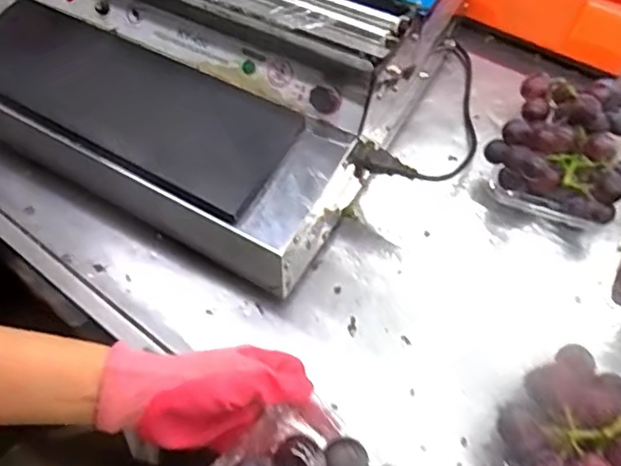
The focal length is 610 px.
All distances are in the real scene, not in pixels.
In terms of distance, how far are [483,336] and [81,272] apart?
1.324 ft

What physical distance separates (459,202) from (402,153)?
0.085 m

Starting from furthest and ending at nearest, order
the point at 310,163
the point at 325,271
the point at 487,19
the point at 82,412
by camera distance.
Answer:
the point at 487,19
the point at 325,271
the point at 310,163
the point at 82,412

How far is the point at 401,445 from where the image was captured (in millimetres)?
541

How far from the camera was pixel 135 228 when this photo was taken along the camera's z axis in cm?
65.3

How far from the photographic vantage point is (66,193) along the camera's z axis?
0.671 m

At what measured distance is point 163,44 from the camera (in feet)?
2.060

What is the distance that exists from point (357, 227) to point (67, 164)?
33.8 centimetres

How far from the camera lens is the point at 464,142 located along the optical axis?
700 mm

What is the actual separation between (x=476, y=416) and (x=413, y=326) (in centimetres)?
9.3

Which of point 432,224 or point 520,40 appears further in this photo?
point 520,40

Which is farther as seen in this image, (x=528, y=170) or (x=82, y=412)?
(x=528, y=170)

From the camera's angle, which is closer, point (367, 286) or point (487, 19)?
point (367, 286)

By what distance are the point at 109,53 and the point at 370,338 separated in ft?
1.373

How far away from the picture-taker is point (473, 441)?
1.775ft

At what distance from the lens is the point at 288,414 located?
415 millimetres

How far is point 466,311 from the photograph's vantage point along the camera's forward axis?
61.0 cm

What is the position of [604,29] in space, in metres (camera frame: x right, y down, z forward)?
(0.333, -0.233, 0.694)

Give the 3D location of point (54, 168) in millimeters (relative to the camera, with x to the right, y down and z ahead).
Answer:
(-298, -75, 680)

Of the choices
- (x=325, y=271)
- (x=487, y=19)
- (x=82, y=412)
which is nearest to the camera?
(x=82, y=412)

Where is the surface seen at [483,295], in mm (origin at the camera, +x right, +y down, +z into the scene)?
(169, 59, 620)

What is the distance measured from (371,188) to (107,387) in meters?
0.370

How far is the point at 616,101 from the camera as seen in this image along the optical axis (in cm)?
63.2
